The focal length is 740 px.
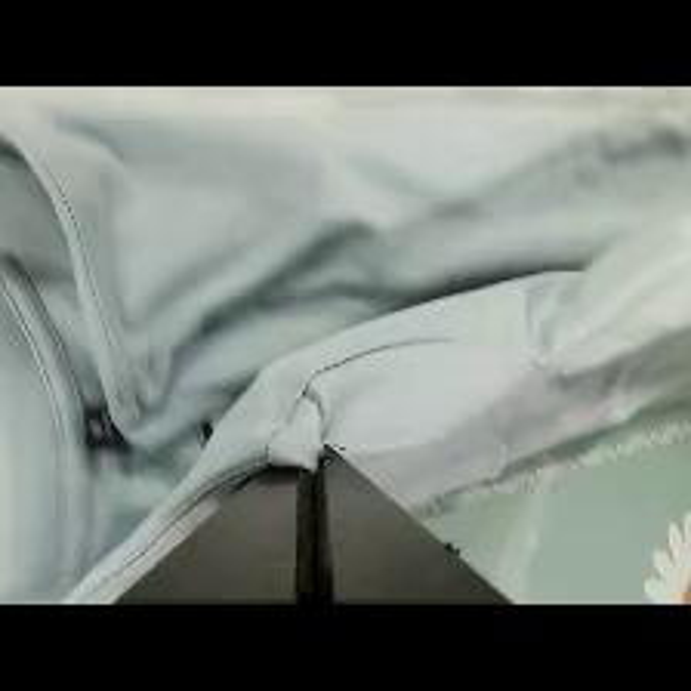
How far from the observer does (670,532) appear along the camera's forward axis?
0.482 m

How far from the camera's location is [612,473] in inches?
17.99

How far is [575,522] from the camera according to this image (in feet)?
1.443

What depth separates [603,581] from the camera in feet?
1.469

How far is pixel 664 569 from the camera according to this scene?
477mm

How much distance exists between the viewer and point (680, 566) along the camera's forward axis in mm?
484

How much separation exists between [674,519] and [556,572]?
0.110m

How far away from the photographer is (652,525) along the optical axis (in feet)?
1.552

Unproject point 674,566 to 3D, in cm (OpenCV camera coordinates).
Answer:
(22.9, 13.6, 48.1)

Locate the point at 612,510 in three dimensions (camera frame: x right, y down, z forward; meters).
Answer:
(0.179, 0.094, 0.456)

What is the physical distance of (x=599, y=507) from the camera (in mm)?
451

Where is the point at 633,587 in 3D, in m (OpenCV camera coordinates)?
(0.194, 0.144, 0.461)

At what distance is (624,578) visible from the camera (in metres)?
0.457
